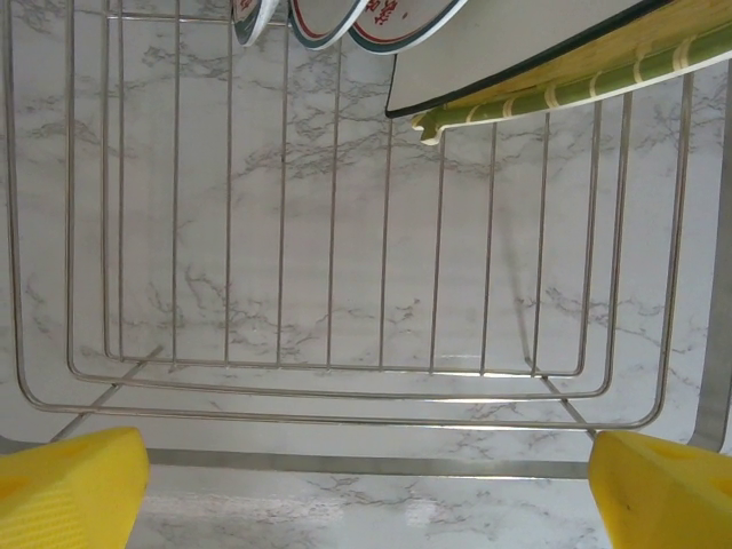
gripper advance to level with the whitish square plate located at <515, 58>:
122 millimeters
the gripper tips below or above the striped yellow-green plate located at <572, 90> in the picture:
below
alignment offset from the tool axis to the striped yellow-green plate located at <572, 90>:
right: 80 millimeters / up: 65 millimeters
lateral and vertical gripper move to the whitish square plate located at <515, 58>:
right: 56 millimeters / up: 77 millimeters
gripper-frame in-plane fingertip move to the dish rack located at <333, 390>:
left: 23 millimeters / down: 114 millimeters
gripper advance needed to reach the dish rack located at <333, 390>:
162 millimeters
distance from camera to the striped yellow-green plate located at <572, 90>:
177 millimeters
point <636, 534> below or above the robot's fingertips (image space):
below
